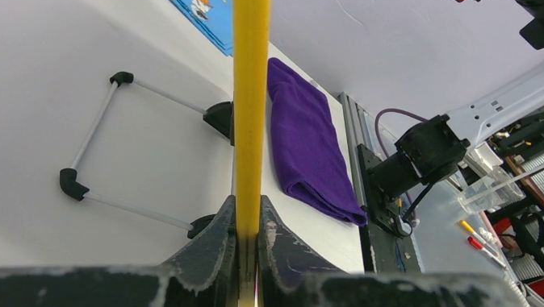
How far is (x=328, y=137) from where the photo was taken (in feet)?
1.875

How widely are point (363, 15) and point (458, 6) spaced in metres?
0.184

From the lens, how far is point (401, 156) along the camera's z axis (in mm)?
565

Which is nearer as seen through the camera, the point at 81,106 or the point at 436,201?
the point at 81,106

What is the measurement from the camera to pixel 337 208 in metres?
0.448

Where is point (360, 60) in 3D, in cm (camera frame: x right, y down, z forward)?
(19.7, -20.9, 79.6)

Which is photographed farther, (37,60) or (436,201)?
(436,201)

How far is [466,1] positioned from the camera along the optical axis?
2.322ft

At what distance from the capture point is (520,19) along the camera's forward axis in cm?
72.3

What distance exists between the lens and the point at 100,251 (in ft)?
0.735

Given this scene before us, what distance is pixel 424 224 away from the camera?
0.663 meters

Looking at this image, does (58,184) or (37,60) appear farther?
(37,60)

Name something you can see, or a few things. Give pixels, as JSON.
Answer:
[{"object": "wire stand", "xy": [69, 183]}]

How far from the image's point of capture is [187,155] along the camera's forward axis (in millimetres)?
339

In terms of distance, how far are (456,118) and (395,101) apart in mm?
337

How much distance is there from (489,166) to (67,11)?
1.530 meters

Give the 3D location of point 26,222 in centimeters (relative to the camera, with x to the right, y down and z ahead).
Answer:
(-15.0, 4.2, 20.3)

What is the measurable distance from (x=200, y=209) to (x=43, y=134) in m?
0.137
